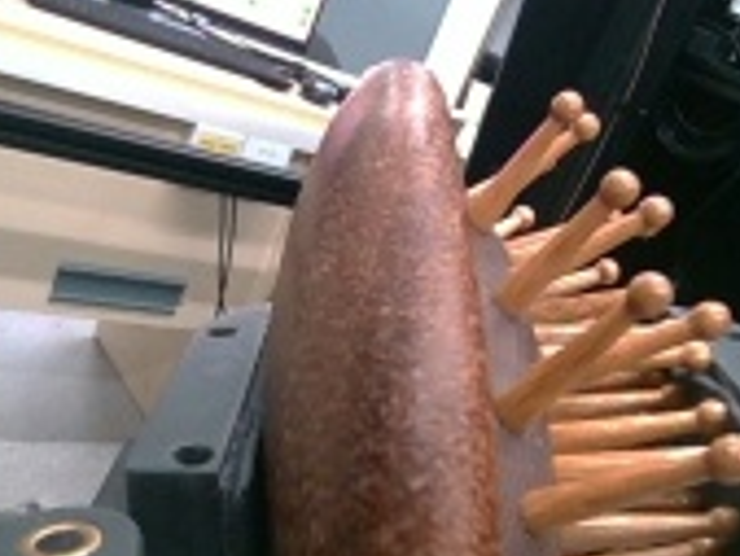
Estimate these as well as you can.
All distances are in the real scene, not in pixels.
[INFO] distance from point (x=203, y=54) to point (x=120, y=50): 0.2 m
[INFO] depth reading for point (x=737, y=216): 1.4 m
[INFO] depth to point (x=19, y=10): 1.3 m
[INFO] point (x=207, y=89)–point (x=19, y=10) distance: 0.3 m
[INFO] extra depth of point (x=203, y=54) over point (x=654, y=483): 1.4 m
